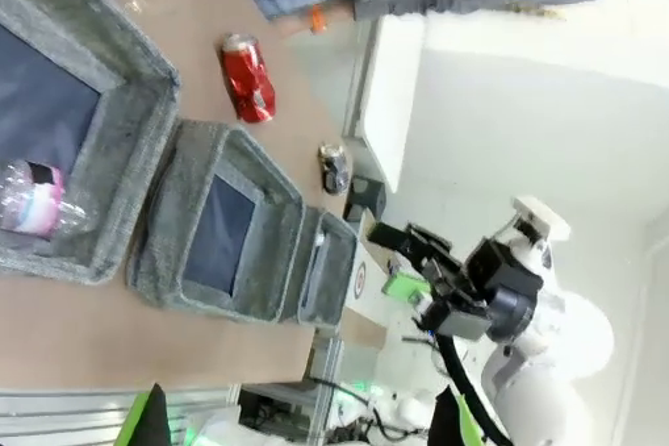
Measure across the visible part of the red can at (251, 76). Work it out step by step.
Actual size ≈ 5.4 cm
Endpoints: (229, 83), (266, 72)
Size in the image = sqrt((266 - 229)^2 + (83 - 72)^2) = 39 px
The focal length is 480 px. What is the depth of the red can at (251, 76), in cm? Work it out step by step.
Depth = focal length * actual size / size in the image = 480 * 5.4 / 39 = 66.5 cm
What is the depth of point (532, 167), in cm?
274.4
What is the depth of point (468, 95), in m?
2.279
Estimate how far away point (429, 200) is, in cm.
359.9
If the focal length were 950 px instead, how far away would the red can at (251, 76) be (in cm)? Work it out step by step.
Depth = focal length * actual size / size in the image = 950 * 5.4 / 39 = 131.5 cm
